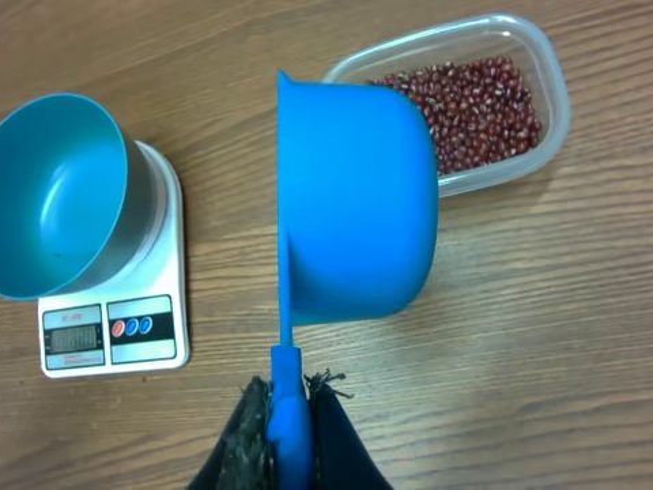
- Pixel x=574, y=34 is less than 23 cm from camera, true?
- nope
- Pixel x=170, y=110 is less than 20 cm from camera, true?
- nope
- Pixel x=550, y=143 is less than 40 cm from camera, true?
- yep
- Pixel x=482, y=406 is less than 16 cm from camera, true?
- nope
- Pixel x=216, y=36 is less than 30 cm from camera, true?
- nope
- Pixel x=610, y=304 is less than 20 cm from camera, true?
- nope
